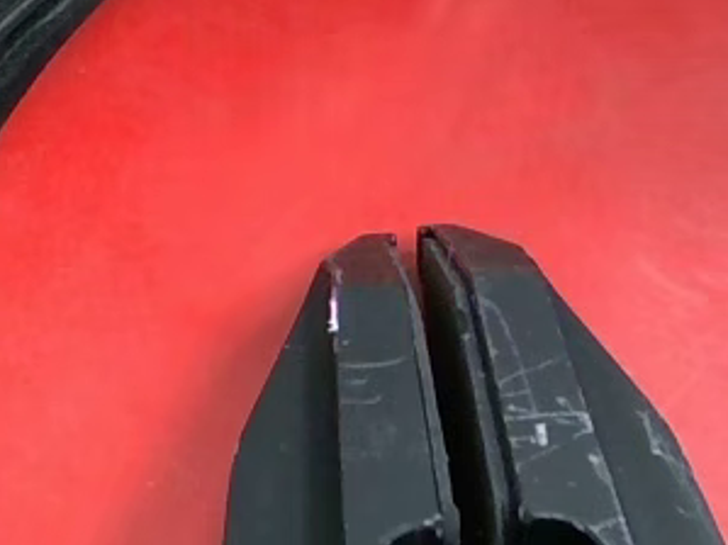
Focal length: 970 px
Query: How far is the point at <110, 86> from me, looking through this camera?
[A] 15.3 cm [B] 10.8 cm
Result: [B] 10.8 cm
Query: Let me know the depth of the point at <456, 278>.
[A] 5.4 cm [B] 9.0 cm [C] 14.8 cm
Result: [B] 9.0 cm
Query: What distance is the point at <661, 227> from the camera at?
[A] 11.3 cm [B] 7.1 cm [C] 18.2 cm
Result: [A] 11.3 cm
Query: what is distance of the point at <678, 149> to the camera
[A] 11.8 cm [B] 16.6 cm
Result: [A] 11.8 cm
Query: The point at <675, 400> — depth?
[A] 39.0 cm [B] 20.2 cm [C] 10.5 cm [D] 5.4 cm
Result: [C] 10.5 cm
